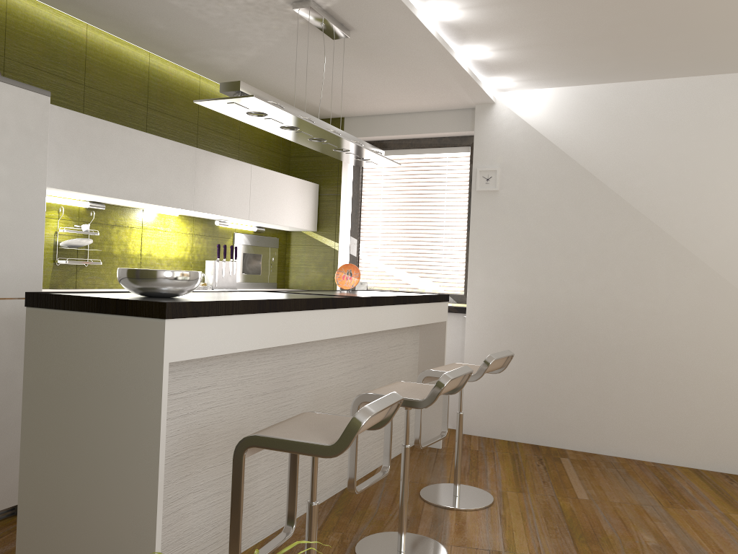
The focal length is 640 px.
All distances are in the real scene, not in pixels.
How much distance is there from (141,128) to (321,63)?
130 centimetres

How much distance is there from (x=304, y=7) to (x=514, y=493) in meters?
2.97

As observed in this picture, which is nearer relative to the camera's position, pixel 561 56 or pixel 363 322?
pixel 363 322

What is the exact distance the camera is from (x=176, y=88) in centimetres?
461

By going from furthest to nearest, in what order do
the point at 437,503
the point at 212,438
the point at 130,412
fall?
the point at 437,503
the point at 212,438
the point at 130,412

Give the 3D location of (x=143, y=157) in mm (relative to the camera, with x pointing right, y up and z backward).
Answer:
(-1381, 729, -3906)

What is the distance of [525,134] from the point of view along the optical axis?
5003mm

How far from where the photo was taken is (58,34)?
372cm

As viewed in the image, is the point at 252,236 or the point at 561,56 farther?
the point at 252,236

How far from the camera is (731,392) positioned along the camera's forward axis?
14.4 ft

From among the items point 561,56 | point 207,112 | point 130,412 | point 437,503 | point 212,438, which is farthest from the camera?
point 207,112

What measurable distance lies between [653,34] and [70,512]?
12.7ft

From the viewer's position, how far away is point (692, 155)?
4.51 meters

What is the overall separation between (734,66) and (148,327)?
4164 mm

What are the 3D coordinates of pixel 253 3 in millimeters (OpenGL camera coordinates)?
(-615, 1455, -3399)

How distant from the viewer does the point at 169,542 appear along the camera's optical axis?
2396 millimetres

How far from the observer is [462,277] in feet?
18.1

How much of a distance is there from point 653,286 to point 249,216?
119 inches

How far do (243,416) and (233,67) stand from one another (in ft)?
8.92

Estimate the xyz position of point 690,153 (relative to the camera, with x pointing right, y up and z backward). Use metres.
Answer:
(2.27, 0.87, -4.52)

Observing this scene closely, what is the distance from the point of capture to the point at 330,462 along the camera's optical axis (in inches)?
140

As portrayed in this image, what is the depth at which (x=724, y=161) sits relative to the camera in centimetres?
443

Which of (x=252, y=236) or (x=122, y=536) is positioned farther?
(x=252, y=236)
